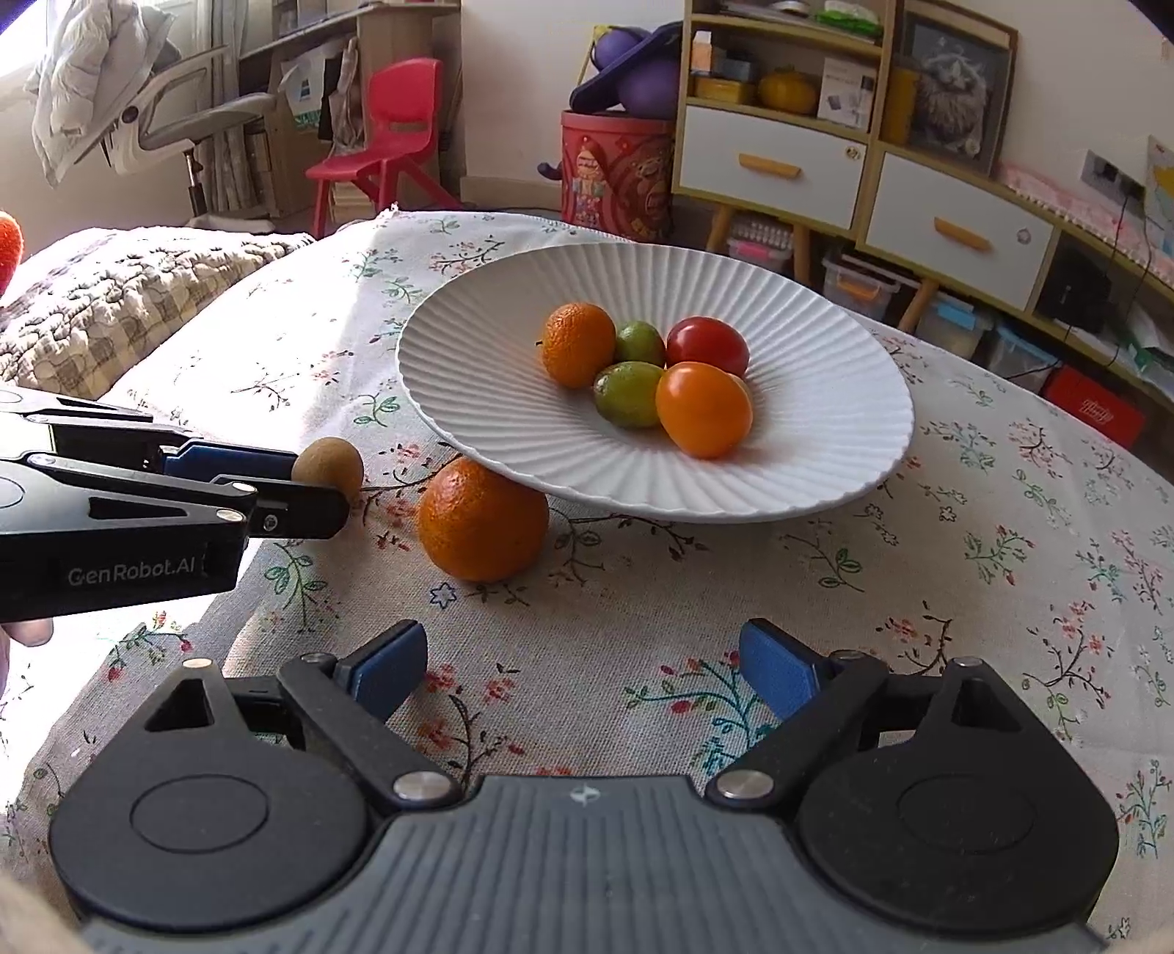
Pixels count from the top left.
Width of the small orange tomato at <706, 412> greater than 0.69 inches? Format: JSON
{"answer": true}
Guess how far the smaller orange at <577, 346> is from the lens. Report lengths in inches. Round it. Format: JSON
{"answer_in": 8}
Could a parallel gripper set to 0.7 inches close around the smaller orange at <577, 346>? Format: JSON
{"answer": false}
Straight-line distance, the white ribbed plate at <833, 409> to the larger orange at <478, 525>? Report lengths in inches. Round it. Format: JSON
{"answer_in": 6}
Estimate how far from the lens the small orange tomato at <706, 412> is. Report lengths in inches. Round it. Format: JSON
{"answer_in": 7}
